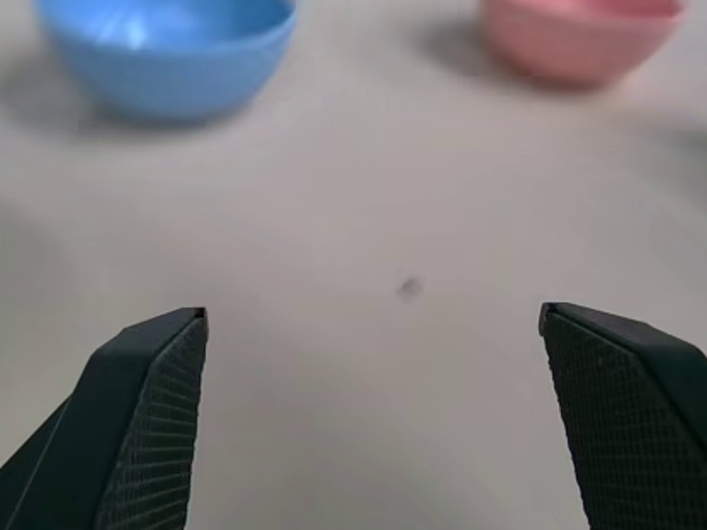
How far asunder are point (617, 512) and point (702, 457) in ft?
0.061

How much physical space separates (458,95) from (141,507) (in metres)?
0.383

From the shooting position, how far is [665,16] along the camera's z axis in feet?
1.440

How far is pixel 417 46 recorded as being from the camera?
1.536 ft

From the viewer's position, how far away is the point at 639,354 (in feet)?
0.255

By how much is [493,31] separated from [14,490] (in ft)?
1.425

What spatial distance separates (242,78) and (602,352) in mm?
288

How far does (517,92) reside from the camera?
0.432 m

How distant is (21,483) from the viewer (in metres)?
0.060

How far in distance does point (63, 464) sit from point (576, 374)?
0.220 ft

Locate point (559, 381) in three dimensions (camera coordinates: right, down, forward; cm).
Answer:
(3.1, 1.7, 10.1)

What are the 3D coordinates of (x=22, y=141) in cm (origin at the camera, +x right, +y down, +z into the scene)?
(-16.2, -6.1, 31.9)

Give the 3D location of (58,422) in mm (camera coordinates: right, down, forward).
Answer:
(-30, 16, 66)

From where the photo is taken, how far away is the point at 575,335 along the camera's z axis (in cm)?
9.5

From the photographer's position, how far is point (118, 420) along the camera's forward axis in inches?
2.58

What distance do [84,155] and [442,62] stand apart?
0.815 ft

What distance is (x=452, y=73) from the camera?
0.442 m

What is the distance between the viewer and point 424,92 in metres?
0.415
